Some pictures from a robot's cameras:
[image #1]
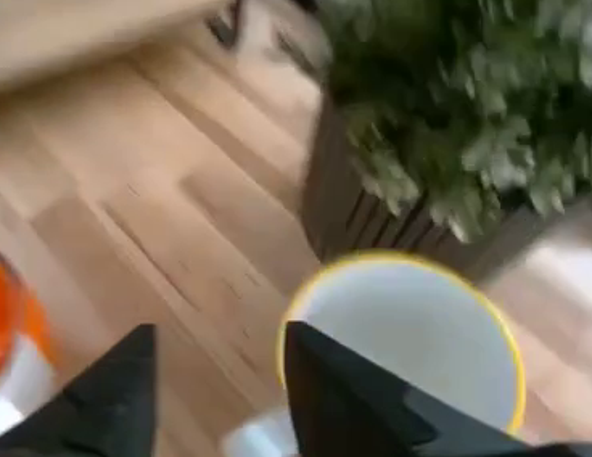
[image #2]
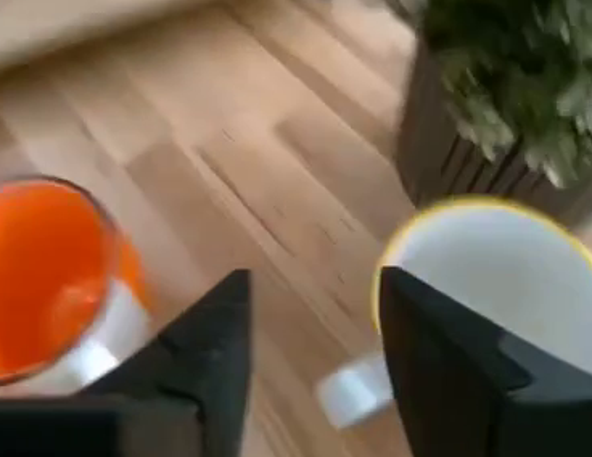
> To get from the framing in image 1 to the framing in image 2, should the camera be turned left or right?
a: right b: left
b
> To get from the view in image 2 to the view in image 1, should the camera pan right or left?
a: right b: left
a
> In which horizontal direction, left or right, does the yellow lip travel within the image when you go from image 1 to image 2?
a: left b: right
b
